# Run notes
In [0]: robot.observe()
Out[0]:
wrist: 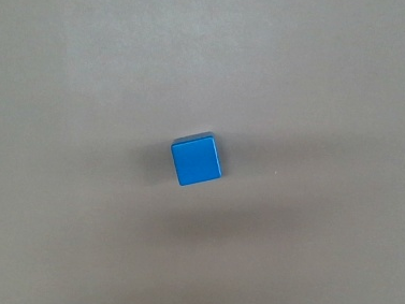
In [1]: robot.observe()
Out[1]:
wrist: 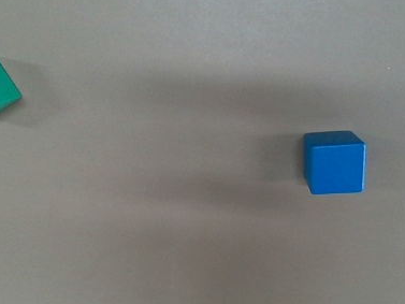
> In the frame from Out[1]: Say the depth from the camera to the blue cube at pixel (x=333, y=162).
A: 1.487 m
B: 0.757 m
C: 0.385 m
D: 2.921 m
C
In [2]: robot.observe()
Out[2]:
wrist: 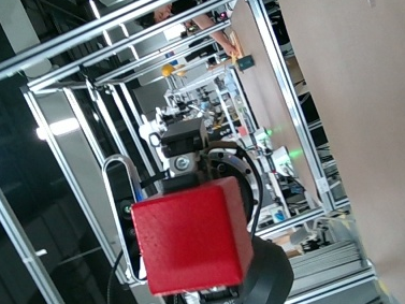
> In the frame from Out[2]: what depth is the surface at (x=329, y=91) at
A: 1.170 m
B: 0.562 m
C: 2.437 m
A
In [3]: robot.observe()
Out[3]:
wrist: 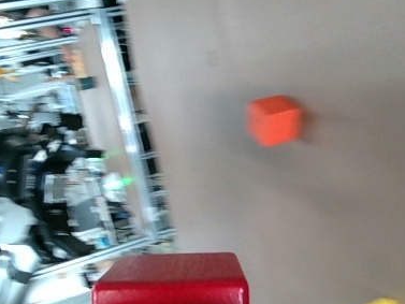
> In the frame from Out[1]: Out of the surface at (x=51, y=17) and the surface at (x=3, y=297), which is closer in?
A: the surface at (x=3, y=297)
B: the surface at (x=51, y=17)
B
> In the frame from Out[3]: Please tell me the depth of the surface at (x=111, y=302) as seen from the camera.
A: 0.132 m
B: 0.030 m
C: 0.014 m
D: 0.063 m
A
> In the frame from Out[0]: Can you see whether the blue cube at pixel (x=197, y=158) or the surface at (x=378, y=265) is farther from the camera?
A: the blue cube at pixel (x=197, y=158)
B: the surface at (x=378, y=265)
B
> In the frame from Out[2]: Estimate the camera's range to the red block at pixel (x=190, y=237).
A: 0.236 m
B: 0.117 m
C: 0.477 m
A
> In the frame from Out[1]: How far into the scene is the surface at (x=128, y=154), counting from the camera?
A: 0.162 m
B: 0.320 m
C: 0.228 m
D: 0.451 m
D
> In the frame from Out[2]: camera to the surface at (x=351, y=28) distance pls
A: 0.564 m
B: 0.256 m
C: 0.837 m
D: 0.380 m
C
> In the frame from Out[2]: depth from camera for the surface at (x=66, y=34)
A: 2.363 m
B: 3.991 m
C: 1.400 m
C
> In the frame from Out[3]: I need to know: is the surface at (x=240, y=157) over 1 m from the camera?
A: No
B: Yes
A
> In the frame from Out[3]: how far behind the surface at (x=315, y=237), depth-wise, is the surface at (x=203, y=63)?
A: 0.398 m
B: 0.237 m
B
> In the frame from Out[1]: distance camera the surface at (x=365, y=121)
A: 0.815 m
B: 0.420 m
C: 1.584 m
B
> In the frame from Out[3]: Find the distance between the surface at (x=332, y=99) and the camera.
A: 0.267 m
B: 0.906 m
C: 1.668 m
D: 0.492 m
D
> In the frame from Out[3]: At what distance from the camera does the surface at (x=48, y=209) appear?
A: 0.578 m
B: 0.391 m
B
